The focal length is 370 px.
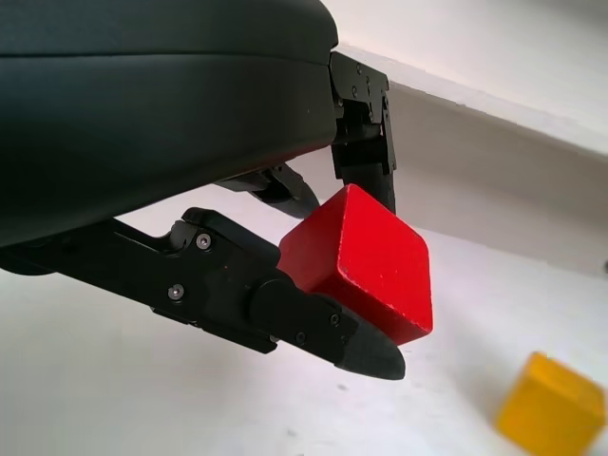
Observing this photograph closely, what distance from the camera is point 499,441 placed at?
5.75 inches

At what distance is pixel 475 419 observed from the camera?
152 millimetres

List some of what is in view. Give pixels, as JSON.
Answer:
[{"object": "red block", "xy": [366, 262]}]
